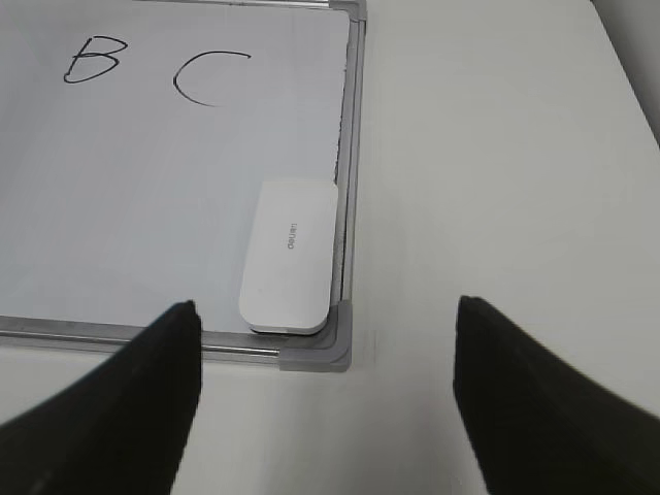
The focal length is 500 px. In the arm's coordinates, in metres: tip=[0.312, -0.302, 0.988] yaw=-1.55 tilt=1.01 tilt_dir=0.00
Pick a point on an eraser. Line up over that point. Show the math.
Eraser: pixel (290, 255)
Going straight down, the gripper lands at: (311, 475)
Error right in the image ≈ -0.017 m
Error up in the image ≈ 0.147 m
Image right, in the arm's axes = (cos(yaw), sin(yaw)) = (cos(-1.55), sin(-1.55)) = (0.021, -1.000)
Image up, in the arm's axes = (-sin(yaw), cos(yaw)) = (1.000, 0.021)
Move = error right × image right + error up × image up = -0.017 × (0.021, -1.000) + 0.147 × (1.000, 0.021) = (0.147, 0.020) m
Goal = tip + move = (0.312, -0.302) + (0.147, 0.020) = (0.459, -0.282) m
Distance to move = √(0.147² + 0.020²) = 0.148 m
Lined up already (within 0.02 m)? 0.148 ≥ 0.02, so no
